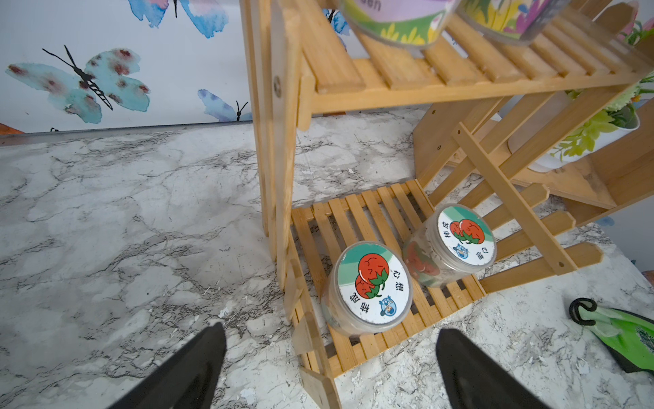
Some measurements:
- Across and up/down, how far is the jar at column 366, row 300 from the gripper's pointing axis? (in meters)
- Shift 0.035 meters right and 0.083 meters down.
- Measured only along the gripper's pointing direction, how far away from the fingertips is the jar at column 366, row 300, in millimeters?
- Approximately 95 millimeters.
